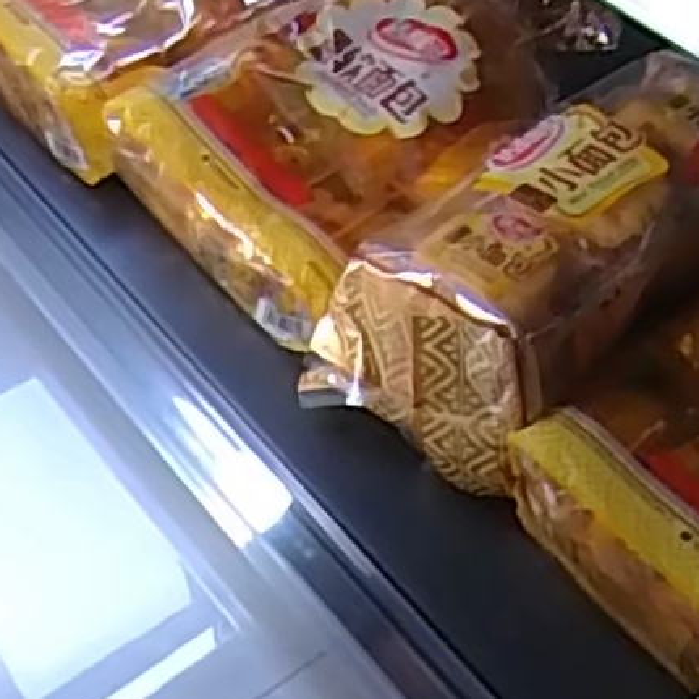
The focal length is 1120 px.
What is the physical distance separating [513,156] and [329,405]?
0.148 metres

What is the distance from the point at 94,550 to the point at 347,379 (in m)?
0.232

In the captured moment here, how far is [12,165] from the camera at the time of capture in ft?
2.226

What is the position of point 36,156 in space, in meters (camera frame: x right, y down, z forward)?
(-0.188, -0.116, 0.665)

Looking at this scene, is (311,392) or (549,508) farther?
(311,392)

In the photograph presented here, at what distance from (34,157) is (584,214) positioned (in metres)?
0.340

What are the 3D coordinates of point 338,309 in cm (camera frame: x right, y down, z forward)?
(-0.5, -1.9, 52.5)

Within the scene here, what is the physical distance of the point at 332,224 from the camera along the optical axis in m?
0.564

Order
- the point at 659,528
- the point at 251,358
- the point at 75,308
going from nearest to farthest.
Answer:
1. the point at 659,528
2. the point at 251,358
3. the point at 75,308

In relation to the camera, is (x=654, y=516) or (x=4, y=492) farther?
(x=4, y=492)

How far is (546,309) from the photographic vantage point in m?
0.478

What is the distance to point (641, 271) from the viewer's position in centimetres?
50.2

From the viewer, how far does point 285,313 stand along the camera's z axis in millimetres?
561

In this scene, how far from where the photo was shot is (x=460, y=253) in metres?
0.498

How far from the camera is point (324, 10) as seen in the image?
2.016ft

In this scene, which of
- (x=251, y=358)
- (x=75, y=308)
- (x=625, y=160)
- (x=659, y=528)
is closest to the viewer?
(x=659, y=528)

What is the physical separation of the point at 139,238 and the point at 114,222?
2.4cm

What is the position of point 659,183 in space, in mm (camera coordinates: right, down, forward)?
(141, -76, 509)

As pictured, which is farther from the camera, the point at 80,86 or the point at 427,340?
the point at 80,86

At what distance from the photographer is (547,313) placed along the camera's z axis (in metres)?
0.478

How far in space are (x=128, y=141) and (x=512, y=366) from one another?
0.253 meters

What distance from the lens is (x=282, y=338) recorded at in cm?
57.8

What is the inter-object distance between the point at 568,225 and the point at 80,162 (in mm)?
290
